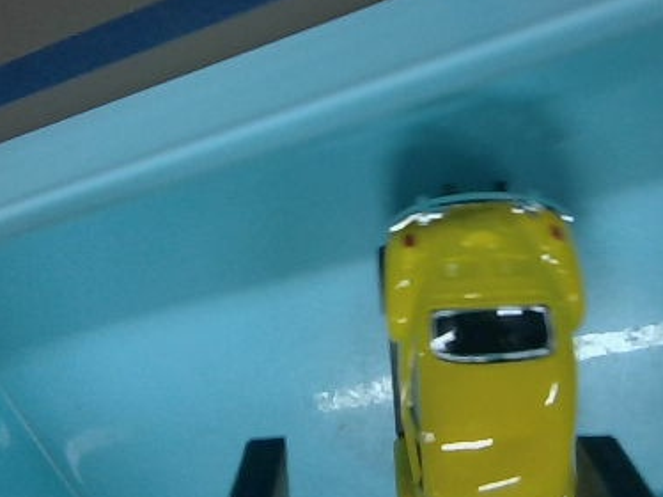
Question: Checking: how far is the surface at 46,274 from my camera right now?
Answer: 9.9 in or so.

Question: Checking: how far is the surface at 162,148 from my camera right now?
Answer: 4.2 in or so.

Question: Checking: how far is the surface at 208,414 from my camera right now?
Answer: 10.4 in or so.

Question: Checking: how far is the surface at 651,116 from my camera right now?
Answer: 7.3 in or so.

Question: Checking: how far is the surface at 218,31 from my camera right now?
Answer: 7.9 in or so.

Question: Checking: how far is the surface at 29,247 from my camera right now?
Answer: 9.7 in or so.

